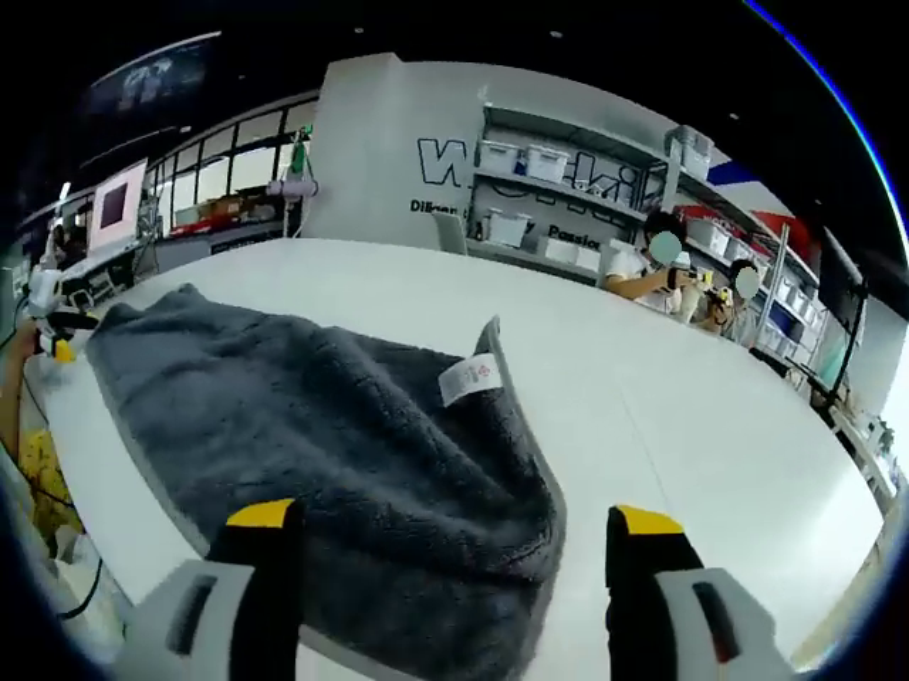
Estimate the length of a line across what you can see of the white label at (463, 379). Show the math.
Actual span: about 4.6 cm
Edge pixels: (440, 388), (498, 367)
Span in pixels = sqrt((498 - 440)^2 + (388 - 367)^2) = 62 px
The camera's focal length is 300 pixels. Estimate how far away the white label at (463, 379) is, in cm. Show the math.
Depth = focal length * actual span / span in pixels = 300 * 4.6 / 62 = 22.3 cm
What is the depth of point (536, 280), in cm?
88.7
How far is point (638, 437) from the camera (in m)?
0.260
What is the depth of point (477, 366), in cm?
21.9
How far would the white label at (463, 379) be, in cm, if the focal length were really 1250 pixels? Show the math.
Depth = focal length * actual span / span in pixels = 1250 * 4.6 / 62 = 92.7 cm
